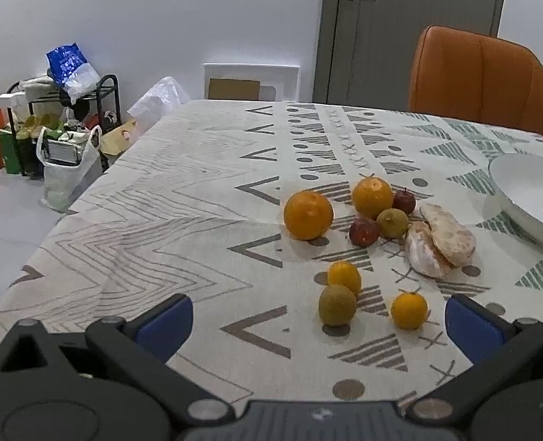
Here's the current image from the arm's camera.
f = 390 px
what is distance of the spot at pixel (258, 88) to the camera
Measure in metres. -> About 1.722m.
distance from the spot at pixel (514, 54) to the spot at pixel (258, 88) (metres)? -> About 1.176m apart.
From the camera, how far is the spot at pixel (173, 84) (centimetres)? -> I'd estimate 162.7cm.
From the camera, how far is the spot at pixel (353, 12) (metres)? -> 1.537m.
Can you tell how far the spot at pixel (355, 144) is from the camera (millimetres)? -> Its depth is about 484mm.
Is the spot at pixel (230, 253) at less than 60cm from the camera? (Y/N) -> Y
